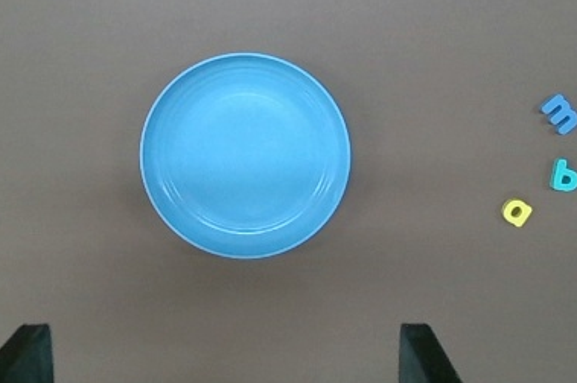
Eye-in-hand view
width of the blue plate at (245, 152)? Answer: roughly 197mm
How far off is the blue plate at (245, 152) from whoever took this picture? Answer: roughly 574mm
